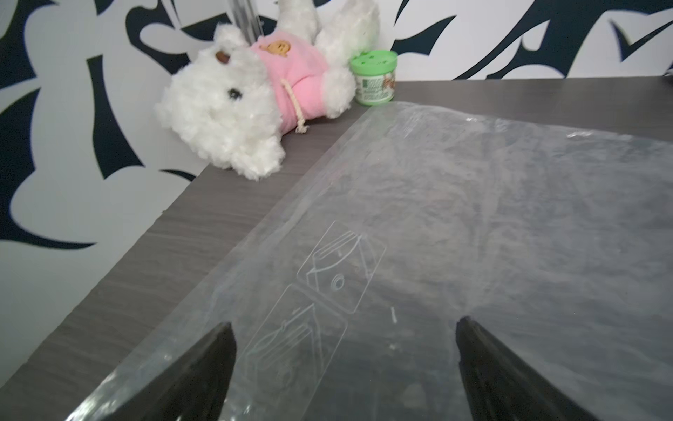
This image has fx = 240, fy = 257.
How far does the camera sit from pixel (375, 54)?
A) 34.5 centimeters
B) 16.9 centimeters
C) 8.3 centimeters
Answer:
A
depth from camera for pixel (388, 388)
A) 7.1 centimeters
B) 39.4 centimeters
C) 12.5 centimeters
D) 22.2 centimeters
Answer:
C
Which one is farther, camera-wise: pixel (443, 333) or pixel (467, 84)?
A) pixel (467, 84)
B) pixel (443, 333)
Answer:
A
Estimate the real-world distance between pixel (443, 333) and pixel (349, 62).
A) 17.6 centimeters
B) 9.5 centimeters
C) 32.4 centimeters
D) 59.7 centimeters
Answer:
C
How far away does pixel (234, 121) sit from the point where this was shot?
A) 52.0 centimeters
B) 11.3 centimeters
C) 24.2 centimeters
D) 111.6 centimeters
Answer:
C
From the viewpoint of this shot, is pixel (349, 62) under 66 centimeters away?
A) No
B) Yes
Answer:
B
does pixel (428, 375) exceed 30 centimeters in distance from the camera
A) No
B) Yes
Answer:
A
